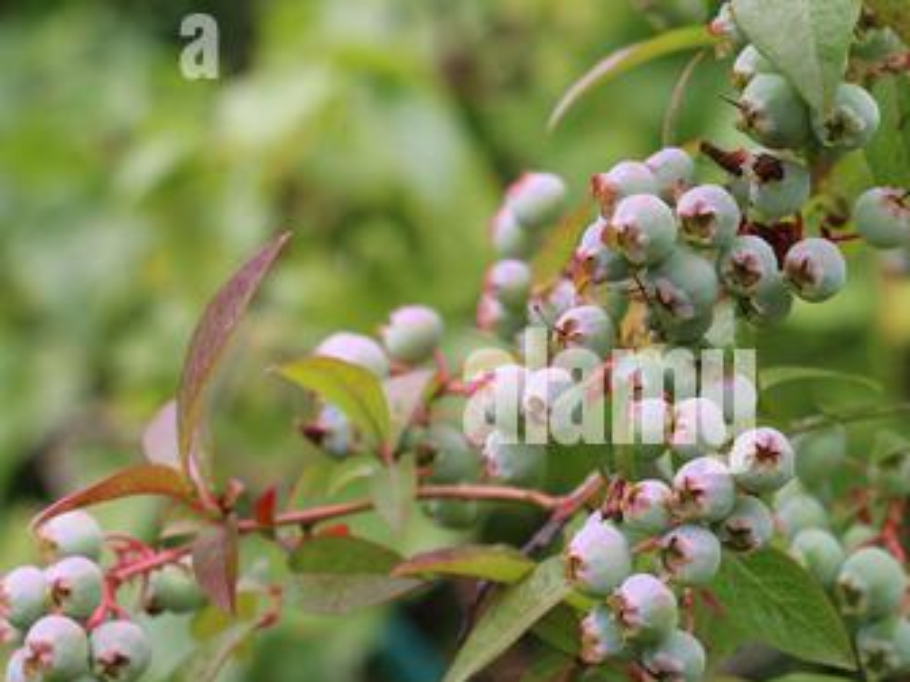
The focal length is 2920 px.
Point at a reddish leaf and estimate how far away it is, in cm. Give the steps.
Location: (215, 345)
Opposite edges: (182, 466), (283, 234)
Apparent size = √((283 − 182)² + (466 − 234)²) = 253 px
Physical size ≈ 3.9 cm
Depth = focal length × physical size ÷ apparent size = 2920 × 3.9 ÷ 253 = 45.0 cm
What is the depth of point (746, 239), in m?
0.410
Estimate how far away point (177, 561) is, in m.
0.475
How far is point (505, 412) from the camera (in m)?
0.441
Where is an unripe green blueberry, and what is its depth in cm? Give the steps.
Location: (597, 558)
Opposite edges: (594, 596), (599, 518)
Apparent size = √((599 − 594)² + (596 − 518)²) = 78 px
Physical size ≈ 1.1 cm
Depth = focal length × physical size ÷ apparent size = 2920 × 1.1 ÷ 78 = 41.2 cm
